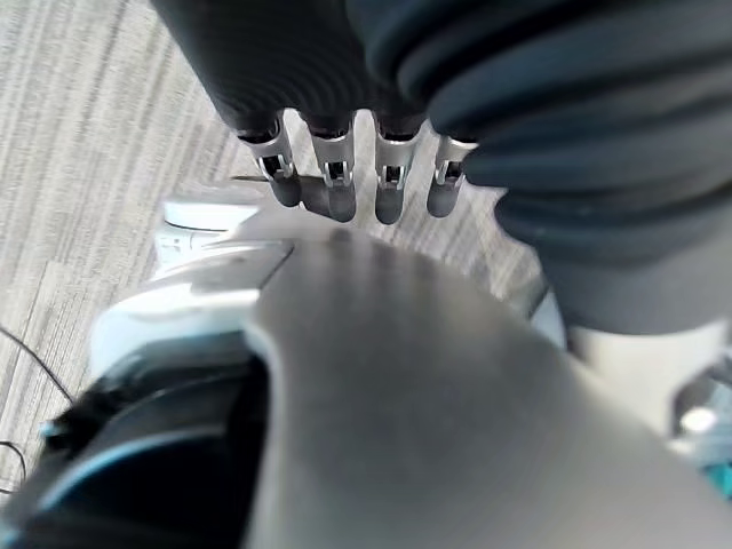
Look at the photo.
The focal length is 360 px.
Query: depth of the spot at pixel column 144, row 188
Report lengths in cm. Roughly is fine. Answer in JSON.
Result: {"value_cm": 45}
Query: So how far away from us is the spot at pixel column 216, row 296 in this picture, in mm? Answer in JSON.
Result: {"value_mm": 98}
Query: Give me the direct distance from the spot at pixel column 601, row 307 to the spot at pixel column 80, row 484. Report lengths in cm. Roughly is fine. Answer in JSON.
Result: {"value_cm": 9}
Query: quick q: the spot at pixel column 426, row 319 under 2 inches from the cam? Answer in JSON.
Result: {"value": false}
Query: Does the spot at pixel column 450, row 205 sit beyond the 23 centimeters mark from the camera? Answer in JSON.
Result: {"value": false}
